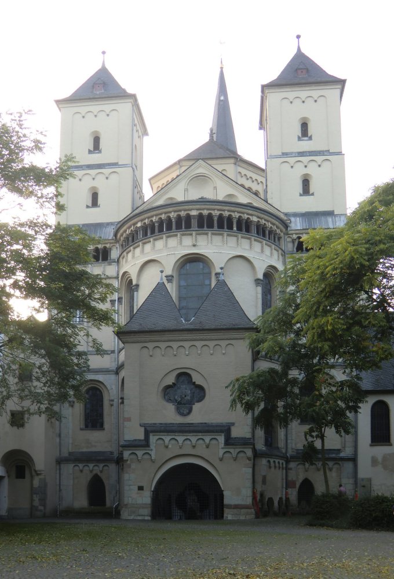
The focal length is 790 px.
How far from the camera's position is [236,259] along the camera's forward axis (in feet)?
137

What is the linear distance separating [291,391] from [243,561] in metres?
14.2

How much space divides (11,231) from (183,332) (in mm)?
12275

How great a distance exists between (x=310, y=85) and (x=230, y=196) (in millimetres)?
11006

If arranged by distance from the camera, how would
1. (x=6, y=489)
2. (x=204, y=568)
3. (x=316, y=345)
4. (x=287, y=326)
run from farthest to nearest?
(x=6, y=489)
(x=287, y=326)
(x=316, y=345)
(x=204, y=568)

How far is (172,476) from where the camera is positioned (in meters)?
33.9

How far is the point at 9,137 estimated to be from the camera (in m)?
26.2

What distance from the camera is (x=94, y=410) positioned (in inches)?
1743

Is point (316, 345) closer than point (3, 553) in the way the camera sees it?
No

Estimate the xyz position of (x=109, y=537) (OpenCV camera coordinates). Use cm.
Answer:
(-250, 706, 2262)

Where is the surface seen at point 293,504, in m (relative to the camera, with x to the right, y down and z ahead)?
(4.86, 10.82, 40.00)

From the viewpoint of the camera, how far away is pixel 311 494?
4091 centimetres

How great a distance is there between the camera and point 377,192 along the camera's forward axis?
1061 inches

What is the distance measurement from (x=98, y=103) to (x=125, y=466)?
2697cm

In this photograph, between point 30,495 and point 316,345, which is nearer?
point 316,345

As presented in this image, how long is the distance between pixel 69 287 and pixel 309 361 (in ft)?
34.1

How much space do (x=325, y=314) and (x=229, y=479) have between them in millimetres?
10880

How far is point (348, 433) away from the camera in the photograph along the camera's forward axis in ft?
105

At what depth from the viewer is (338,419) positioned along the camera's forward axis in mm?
30594

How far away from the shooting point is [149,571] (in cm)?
1633

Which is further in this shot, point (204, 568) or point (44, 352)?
point (44, 352)

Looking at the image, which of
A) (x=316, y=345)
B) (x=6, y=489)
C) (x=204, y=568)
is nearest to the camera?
(x=204, y=568)

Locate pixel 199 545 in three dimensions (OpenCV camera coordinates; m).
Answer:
(0.07, 6.66, 20.67)
